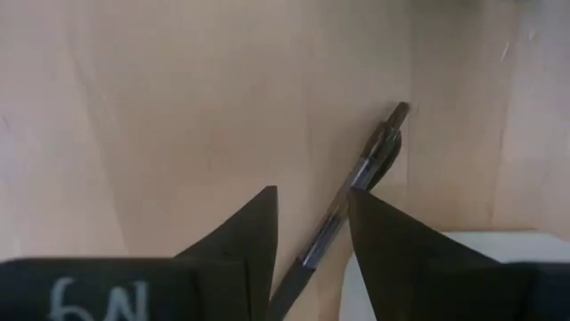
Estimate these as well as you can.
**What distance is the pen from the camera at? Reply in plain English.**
Maybe 5.2 in.

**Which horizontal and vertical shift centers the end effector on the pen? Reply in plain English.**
1.3 in to the right and 0.5 in up, then it's aligned.

